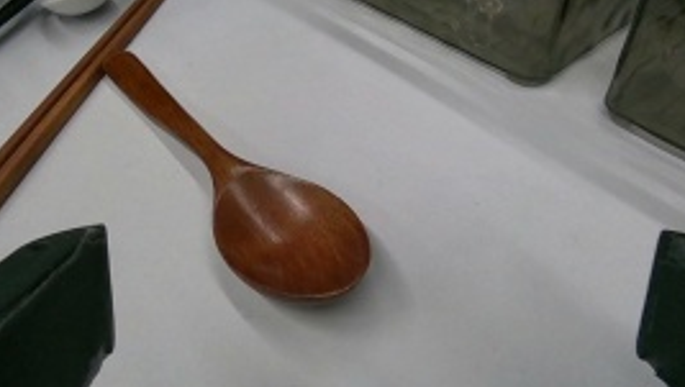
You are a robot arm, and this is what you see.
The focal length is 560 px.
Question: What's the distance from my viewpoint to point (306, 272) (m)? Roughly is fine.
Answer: About 0.16 m.

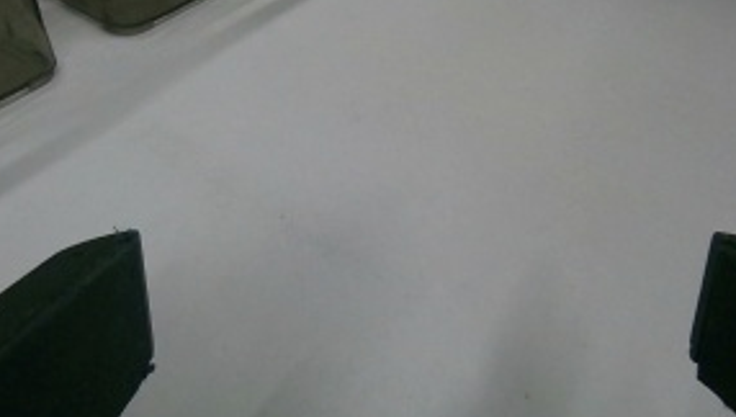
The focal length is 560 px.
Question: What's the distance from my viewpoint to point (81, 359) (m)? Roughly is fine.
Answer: About 0.07 m.

